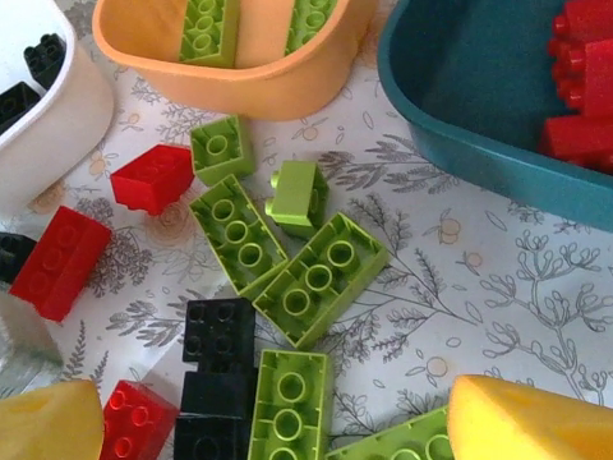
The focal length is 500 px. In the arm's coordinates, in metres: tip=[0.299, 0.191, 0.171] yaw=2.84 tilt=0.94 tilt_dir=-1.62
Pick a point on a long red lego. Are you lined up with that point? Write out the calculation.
Long red lego: pixel (54, 275)
Going straight down, the gripper lands at: (384, 435)
Offset right in the picture ≈ -0.182 m
Offset up in the picture ≈ 0.093 m
Picture right, in the arm's axes = (cos(yaw), sin(yaw)) = (cos(2.84), sin(2.84)) = (-0.955, 0.297)
Picture up, in the arm's axes = (-sin(yaw), cos(yaw)) = (-0.297, -0.955)
Move = offset right × picture right + offset up × picture up = -0.182 × (-0.955, 0.297) + 0.093 × (-0.297, -0.955) = (0.146, -0.143) m
Target = tip + move = (0.299, 0.191) + (0.146, -0.143) = (0.445, 0.048) m
Distance to move = √(0.146² + (-0.143)²) = 0.204 m
Lined up (within 0.02 m)? 0.204 ≥ 0.02, so no
